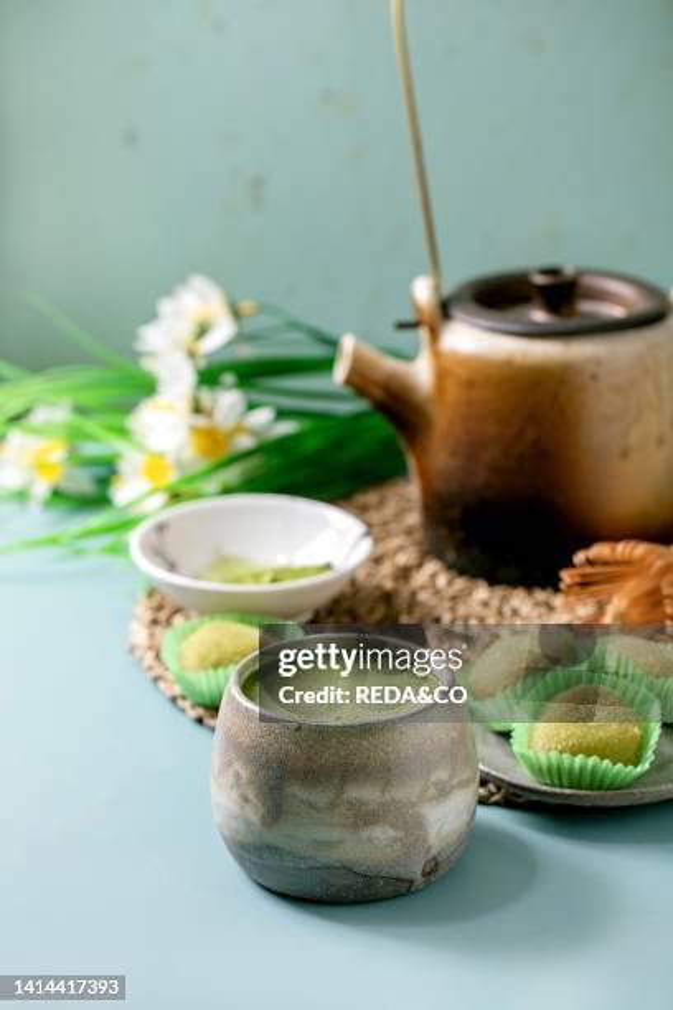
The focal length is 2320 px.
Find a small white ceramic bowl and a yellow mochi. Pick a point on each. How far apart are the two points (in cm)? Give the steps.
Small white ceramic bowl: at (253, 542), depth ≈ 109.7 cm
Yellow mochi: at (589, 726), depth ≈ 85.7 cm
Difference across the image ≈ 14.8 cm
Depth difference = 109.7 − 85.7 = 24.0 cm
Straight-line distance = √(difference across the image² + depth difference²) = √(14.8² + 24.0²) = 28.2 cm
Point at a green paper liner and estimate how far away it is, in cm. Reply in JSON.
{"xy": [584, 763], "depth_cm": 84.7}
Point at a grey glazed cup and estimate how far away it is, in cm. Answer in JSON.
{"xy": [340, 797], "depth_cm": 78.5}
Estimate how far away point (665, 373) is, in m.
1.053
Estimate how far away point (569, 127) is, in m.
1.364
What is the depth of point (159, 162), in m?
1.405
